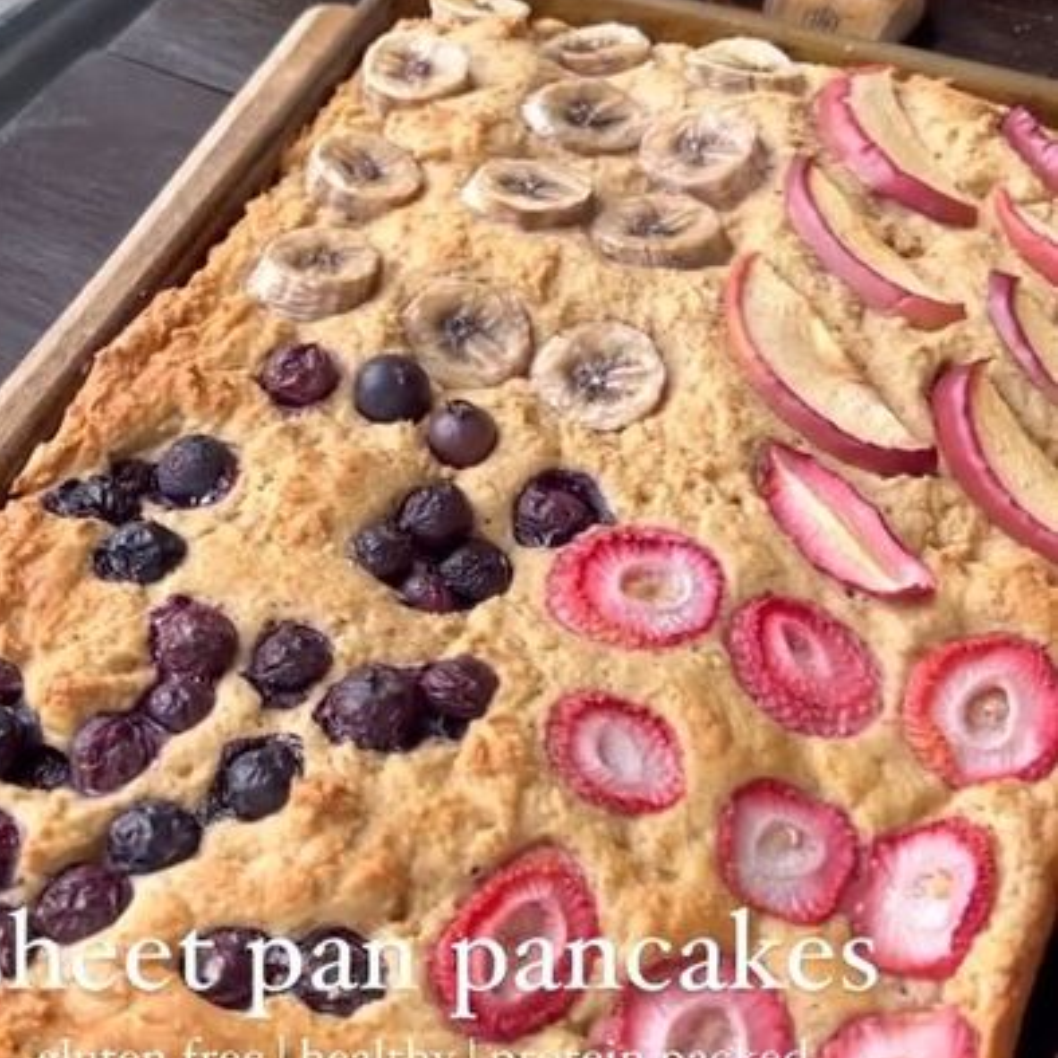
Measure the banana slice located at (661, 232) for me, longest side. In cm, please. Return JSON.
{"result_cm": 3.4}

